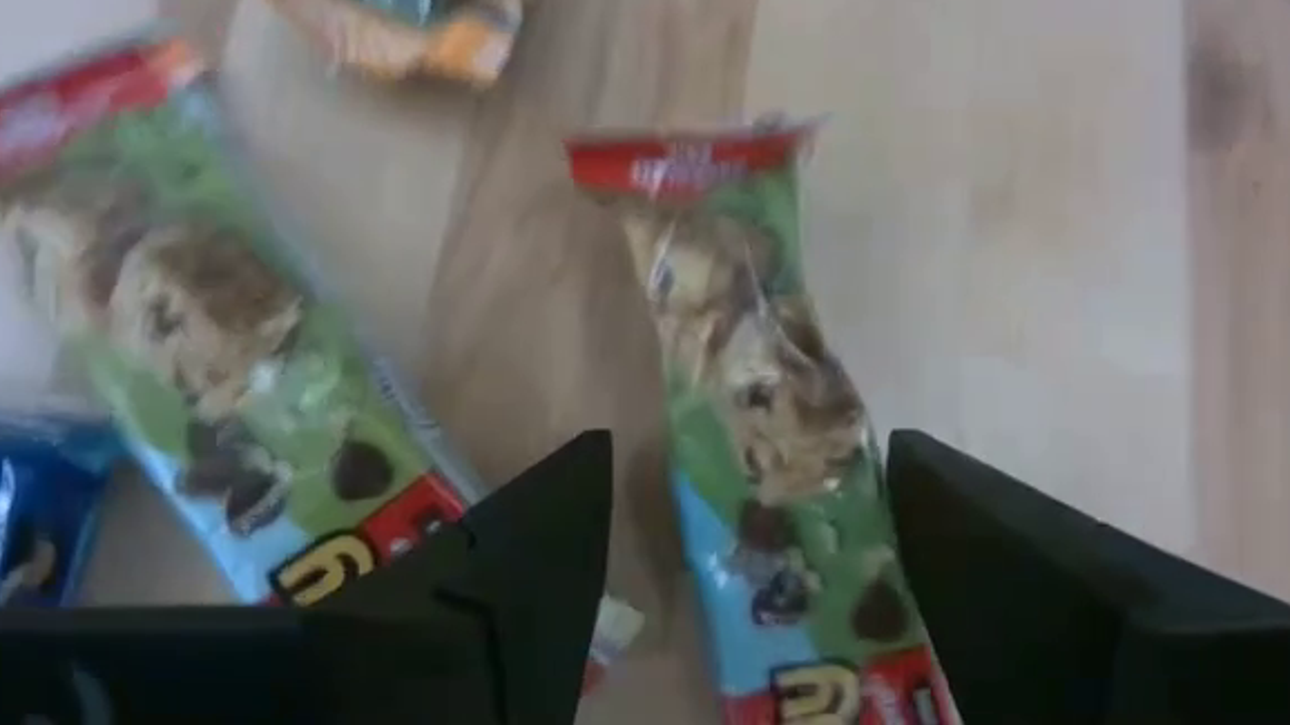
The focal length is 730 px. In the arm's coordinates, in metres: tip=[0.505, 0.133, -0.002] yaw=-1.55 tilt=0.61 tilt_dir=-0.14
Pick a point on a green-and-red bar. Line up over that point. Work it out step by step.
Green-and-red bar: pixel (748, 375)
Going straight down, the gripper lands at: (753, 459)
Gap right in the image ≈ -0.003 m
Gap up in the image ≈ 0.010 m
Image right, in the arm's axes = (cos(yaw), sin(yaw)) = (cos(-1.55), sin(-1.55)) = (0.021, -1.000)
Image up, in the arm's axes = (-sin(yaw), cos(yaw)) = (1.000, 0.021)
Move = gap right * image right + gap up * image up = -0.003 * (0.021, -1.000) + 0.010 * (1.000, 0.021) = (0.010, 0.003) m
Target = tip + move = (0.505, 0.133) + (0.010, 0.003) = (0.515, 0.136) m
Distance to move = sqrt(0.010^2 + 0.003^2) = 0.010 m
Lined up before the move (within 0.02 m)? 0.010 < 0.02, so yes
